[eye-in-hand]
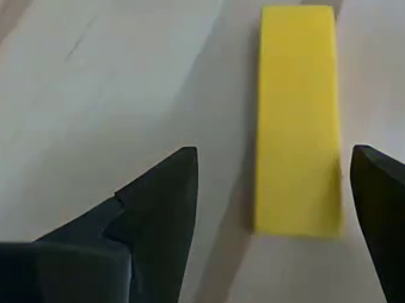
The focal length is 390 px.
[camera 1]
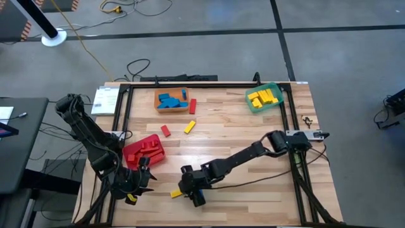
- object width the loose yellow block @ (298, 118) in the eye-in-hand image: 2.4 centimeters
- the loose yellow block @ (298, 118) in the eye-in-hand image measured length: 7.3 centimeters
